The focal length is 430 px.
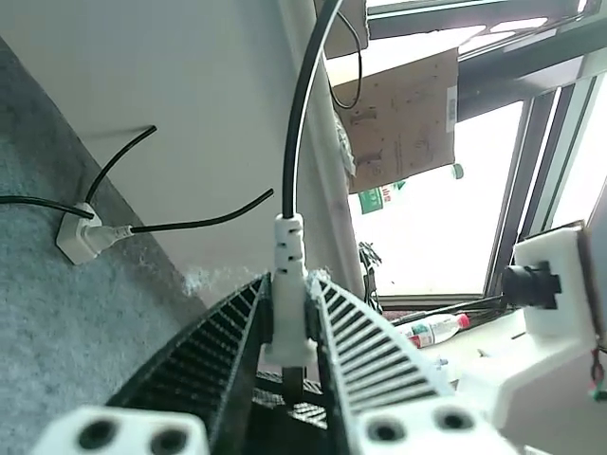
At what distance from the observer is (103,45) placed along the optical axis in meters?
0.390

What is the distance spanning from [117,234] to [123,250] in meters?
0.124

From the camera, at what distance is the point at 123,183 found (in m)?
0.491

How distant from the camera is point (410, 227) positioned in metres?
1.233

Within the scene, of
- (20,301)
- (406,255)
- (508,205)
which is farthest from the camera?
(406,255)

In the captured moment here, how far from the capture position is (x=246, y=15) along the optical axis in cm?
40.5

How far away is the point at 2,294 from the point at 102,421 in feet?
0.825

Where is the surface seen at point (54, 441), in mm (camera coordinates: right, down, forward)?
(-39, 34, 68)

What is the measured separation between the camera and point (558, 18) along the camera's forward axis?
693 mm

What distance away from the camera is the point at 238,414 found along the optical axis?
9.1cm

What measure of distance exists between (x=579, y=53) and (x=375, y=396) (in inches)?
32.74

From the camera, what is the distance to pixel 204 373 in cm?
9.1

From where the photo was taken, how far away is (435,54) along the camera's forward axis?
19.95 inches

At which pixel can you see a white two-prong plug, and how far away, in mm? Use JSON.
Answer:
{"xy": [286, 248], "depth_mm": 125}

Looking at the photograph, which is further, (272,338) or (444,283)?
(444,283)

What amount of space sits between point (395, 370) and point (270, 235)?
0.541 meters

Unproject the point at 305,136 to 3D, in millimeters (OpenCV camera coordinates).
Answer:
(3, -105, 483)

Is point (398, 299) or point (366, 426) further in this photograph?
point (398, 299)
